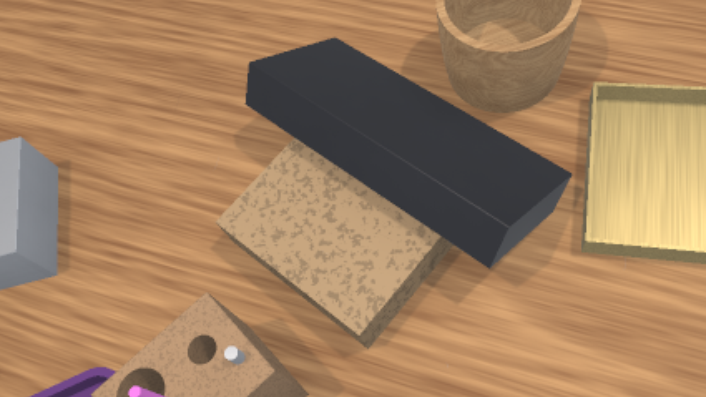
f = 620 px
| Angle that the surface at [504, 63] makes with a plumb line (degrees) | 1 |
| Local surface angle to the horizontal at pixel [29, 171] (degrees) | 90 |
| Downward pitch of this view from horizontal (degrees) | 60 |
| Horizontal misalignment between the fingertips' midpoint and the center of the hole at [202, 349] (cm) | 11.0 |
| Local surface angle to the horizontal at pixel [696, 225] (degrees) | 0 |
